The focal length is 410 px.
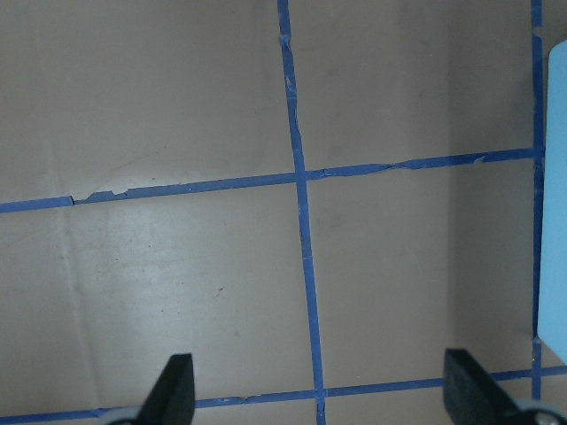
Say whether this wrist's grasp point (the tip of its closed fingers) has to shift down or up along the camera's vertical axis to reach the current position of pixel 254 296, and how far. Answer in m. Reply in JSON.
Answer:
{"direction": "down", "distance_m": 0.032}

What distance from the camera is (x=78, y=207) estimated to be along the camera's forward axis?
1.363ft

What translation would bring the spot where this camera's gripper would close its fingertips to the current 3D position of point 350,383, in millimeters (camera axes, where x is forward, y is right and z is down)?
(291, 57, 132)

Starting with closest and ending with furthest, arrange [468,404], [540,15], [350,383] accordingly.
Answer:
[468,404] → [540,15] → [350,383]

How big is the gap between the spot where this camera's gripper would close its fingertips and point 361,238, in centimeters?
27.2

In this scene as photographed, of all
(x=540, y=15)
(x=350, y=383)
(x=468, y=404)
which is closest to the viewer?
(x=468, y=404)

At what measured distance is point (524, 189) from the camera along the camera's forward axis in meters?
0.413

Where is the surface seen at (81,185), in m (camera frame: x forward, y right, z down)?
(0.411, -0.208, -0.024)

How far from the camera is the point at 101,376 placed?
44.9cm

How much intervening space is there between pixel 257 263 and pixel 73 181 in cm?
20.3

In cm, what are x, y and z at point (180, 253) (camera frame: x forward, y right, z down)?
(42.5, -11.3, 4.6)

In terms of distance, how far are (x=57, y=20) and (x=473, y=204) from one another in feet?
1.452

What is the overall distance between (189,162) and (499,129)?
12.13 inches

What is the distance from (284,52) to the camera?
1.278ft

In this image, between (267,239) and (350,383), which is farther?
(350,383)

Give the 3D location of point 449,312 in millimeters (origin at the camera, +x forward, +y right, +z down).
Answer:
(436, 171, 110)

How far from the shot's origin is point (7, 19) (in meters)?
0.383

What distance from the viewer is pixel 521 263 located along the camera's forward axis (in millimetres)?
427

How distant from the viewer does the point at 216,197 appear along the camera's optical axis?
414 mm

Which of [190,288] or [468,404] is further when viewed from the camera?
[190,288]

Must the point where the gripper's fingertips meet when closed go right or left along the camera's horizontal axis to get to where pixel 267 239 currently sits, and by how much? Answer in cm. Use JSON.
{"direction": "left", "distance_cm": 3.2}

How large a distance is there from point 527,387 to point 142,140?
19.34 inches

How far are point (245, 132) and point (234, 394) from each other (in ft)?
0.940

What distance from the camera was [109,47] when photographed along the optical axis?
388 mm

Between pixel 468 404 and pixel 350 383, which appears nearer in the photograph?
pixel 468 404

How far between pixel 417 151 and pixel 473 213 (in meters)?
0.087

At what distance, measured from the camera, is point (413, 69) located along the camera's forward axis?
0.393 meters
